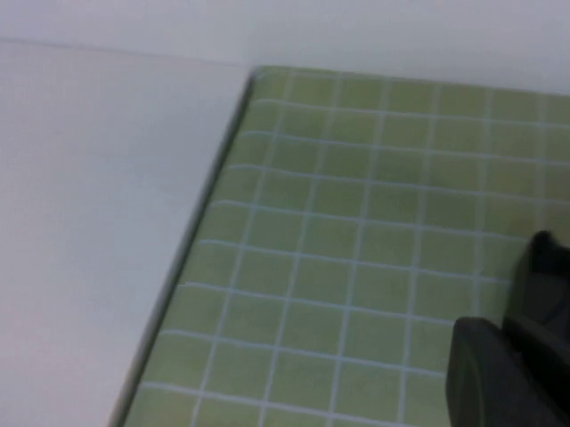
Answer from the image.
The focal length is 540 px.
1. Find the green checked cloth. Give the pixel, then the depth in inches.
(374, 258), 19.0 inches
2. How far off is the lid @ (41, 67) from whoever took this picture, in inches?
I can't see the lid here.
